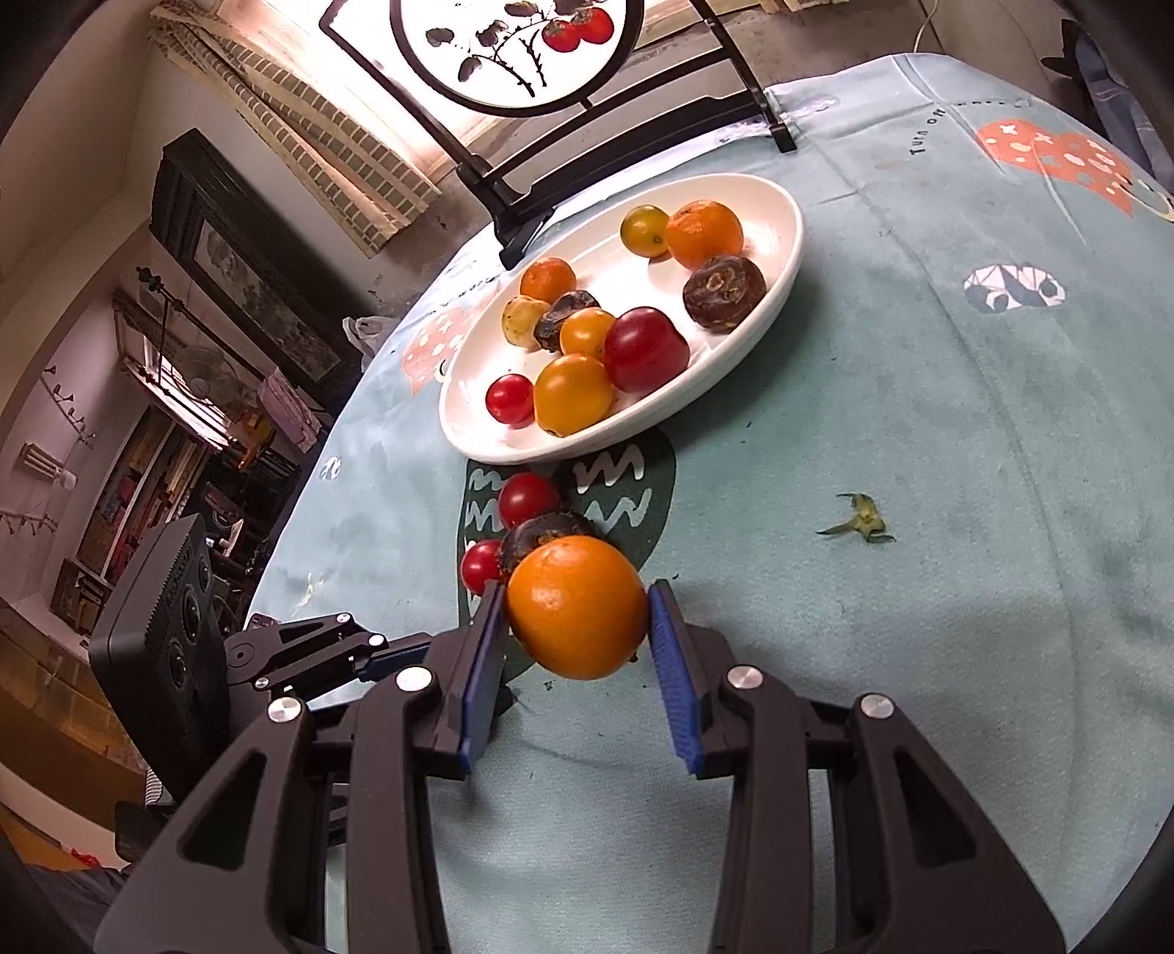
### Measured from the camera, is the white plate at 617,276 farther or closer than the dark wrinkled fruit at 727,286?
(A) farther
(B) closer
A

### The location of the orange at 577,604: how do I move the white plate at 617,276 there, using the camera's left/right, up/down and forward/back?
(A) right: 3 centimeters, up: 18 centimeters and back: 20 centimeters
(B) left: 3 centimeters, down: 18 centimeters and back: 20 centimeters
(C) left: 3 centimeters, up: 18 centimeters and back: 20 centimeters
(D) right: 3 centimeters, down: 18 centimeters and back: 20 centimeters
B

### With the gripper camera view in mind, would the orange at 577,604 be narrower than 2 centimeters?
(A) No
(B) Yes
A

